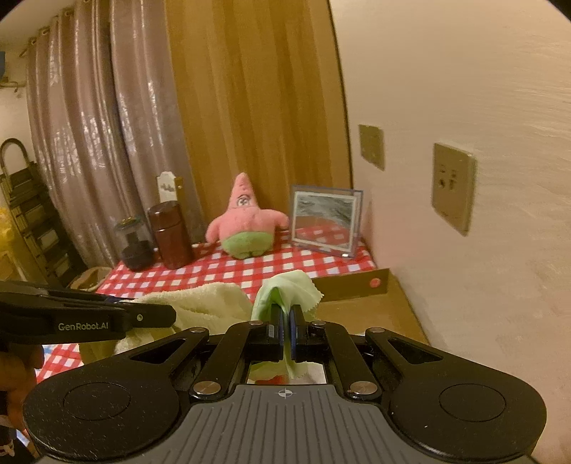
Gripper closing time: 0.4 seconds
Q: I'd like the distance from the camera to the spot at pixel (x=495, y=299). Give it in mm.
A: 195 millimeters
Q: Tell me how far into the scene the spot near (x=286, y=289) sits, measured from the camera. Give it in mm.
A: 141 millimeters
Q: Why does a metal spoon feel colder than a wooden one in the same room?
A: Metal conducts heat away from your hand faster than wood does.
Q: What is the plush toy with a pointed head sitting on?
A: A checkered tablecloth
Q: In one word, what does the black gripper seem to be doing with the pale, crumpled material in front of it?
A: Handling
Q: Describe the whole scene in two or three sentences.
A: A black gripper reaches over a table covered with a red and white checkered cloth, with pale crumpled material in front of it. A pink and green plush toy, a brown cylinder and a clear framed object stand toward the back. Behind them hang grey and golden-brown curtains, and a pale wall with switch plates is on the right.
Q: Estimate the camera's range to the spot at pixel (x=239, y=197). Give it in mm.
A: 778 millimeters
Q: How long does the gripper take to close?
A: 0.4 seconds
